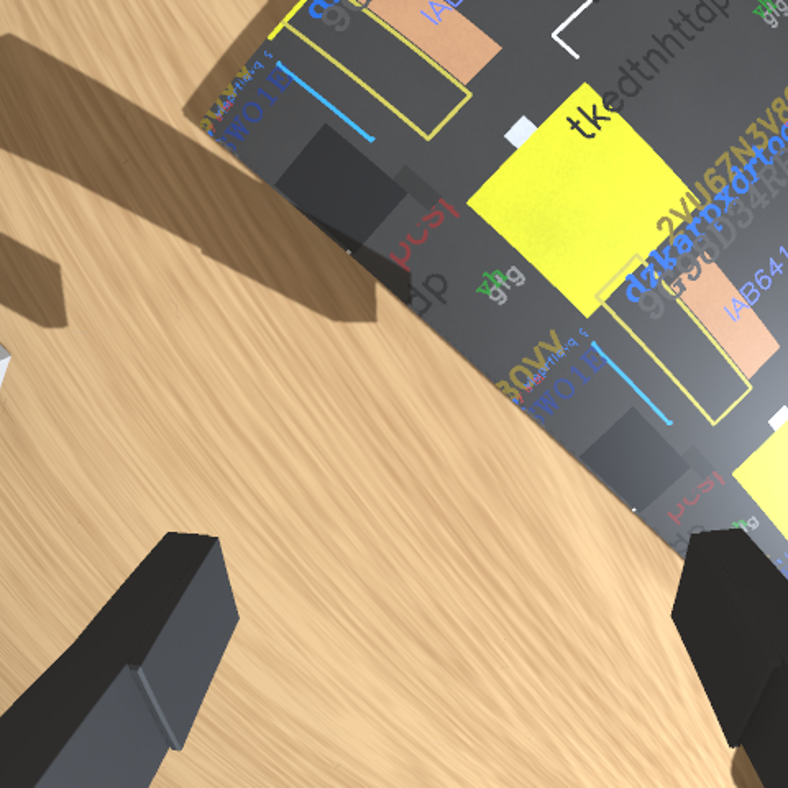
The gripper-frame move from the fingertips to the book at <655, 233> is 5 cm right, 5 cm up and 6 cm forward.
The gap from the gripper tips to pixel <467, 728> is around 14 cm.
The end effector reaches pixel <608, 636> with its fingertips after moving 5 cm right, 8 cm down and 6 cm forward.
